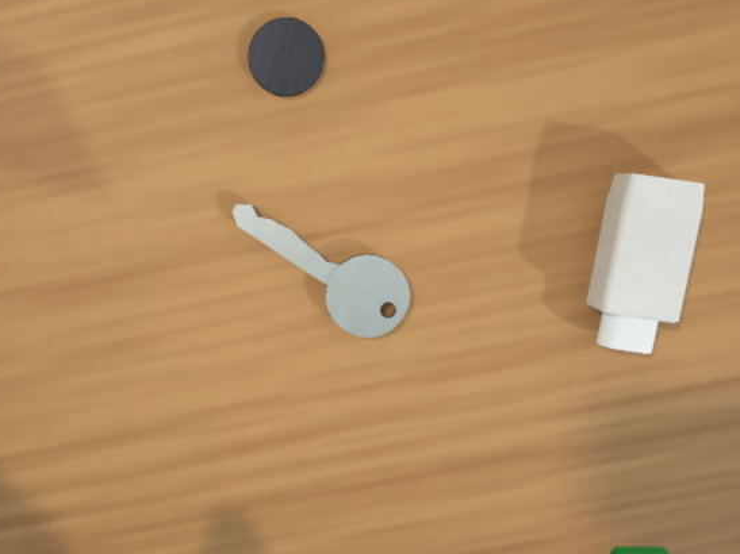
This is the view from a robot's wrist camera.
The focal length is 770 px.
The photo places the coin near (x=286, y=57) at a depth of 18.2 cm.
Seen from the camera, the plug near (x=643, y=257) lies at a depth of 18.3 cm.
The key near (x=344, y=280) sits 18.8 cm from the camera.
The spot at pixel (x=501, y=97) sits 18.8 cm from the camera.
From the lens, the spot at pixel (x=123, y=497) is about 19.5 cm away.
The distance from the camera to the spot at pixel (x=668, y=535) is 20.5 cm.
